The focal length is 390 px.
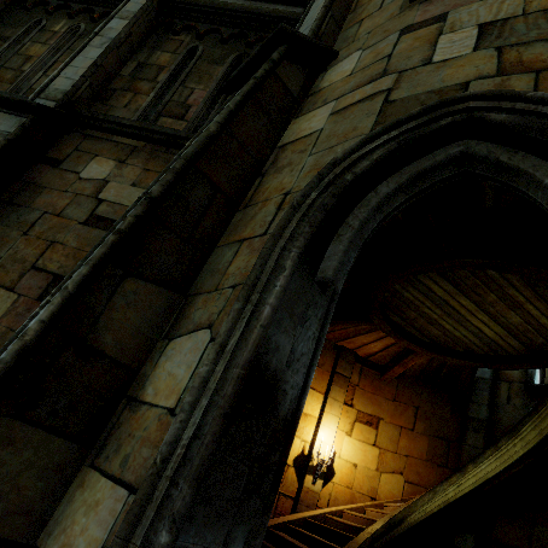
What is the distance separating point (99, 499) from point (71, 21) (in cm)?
995

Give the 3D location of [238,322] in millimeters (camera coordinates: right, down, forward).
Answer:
(-199, 280, 2126)

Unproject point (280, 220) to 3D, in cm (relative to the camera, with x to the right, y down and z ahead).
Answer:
(4, -33, 252)

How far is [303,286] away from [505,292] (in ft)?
16.7

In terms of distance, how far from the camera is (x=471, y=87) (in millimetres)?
2744

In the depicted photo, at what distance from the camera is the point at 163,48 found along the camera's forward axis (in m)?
7.95

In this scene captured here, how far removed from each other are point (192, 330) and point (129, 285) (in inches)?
21.3

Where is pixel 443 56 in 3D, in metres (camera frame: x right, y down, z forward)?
(1.31, -1.67, 3.18)

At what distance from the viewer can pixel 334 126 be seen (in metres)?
3.33

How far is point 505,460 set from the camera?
684 centimetres

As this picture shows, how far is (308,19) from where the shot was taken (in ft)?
17.2

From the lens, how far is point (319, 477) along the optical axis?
8.93 m

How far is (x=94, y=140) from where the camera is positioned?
6496 mm

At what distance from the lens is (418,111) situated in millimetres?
2657

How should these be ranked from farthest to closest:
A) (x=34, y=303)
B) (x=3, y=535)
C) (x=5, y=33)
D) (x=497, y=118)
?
(x=5, y=33)
(x=34, y=303)
(x=497, y=118)
(x=3, y=535)

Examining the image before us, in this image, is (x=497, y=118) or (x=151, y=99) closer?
(x=497, y=118)

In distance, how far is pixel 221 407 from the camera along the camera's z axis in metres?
1.79

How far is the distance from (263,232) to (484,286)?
483 centimetres

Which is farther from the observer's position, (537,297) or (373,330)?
(373,330)

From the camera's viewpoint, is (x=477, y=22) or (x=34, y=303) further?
(x=34, y=303)

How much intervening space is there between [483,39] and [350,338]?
7.77m

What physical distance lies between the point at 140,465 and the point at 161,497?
0.35 m

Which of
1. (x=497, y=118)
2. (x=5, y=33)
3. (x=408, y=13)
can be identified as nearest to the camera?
(x=497, y=118)
